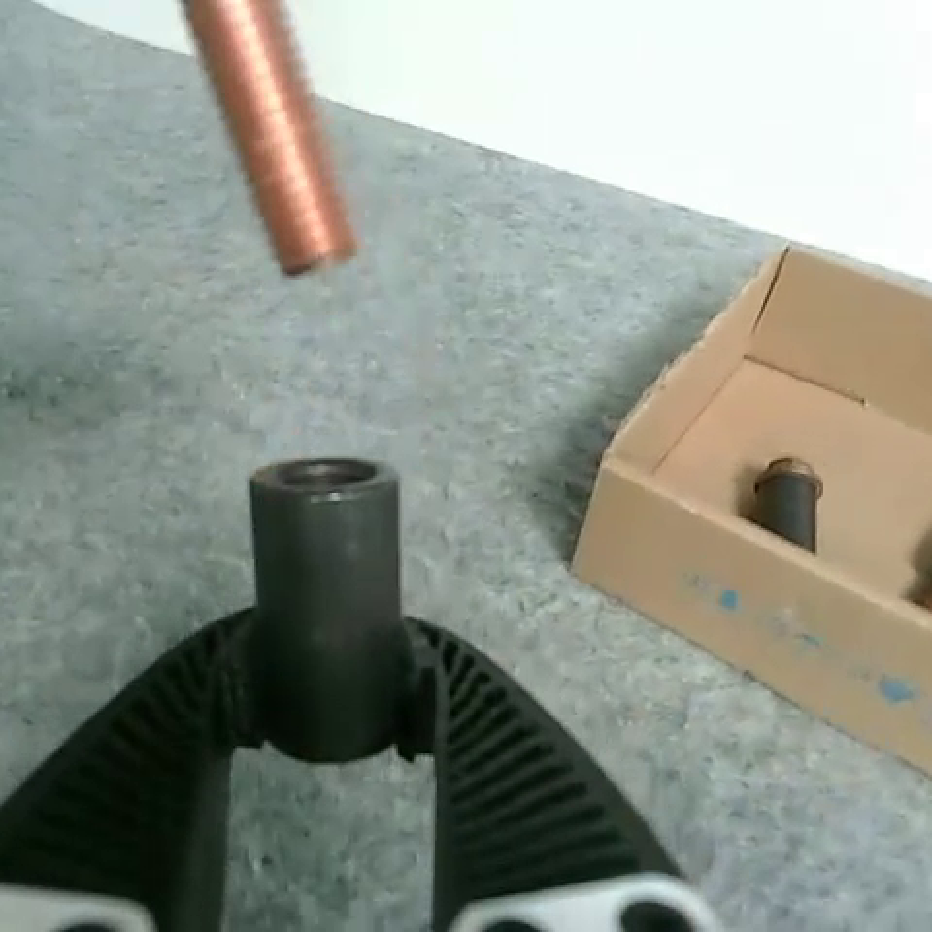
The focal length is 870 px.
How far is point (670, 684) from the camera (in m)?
0.251
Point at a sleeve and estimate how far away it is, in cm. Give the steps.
Pixel: (325, 583)
Edges: (327, 458), (331, 761)
Size in the image = sqrt((331 - 327)^2 + (761 - 458)^2) = 303 px
True size: about 4.0 cm
Depth = focal length * true size / size in the image = 870 * 4.0 / 303 = 11.5 cm
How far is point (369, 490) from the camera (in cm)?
10.8
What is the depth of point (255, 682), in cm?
11.5
